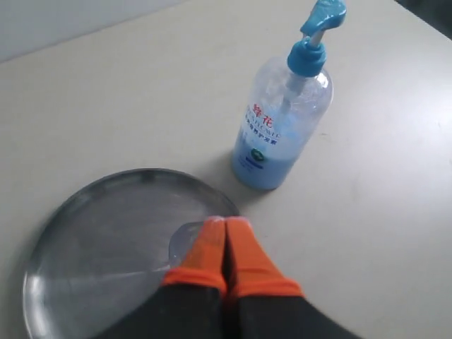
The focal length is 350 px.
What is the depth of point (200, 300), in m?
0.071
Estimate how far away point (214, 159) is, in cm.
50.3
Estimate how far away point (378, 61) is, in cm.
67.8
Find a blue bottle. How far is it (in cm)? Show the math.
Pixel: (291, 97)
Endpoints: (258, 71), (325, 110)
Apparent span = sqrt((325 - 258)**2 + (110 - 71)**2) = 78 px
Real span ~ 8.2 cm
Distance = focal length * real span / apparent span = 350 * 8.2 / 78 = 36.8 cm
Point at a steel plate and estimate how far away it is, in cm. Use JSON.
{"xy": [99, 261], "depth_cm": 40.5}
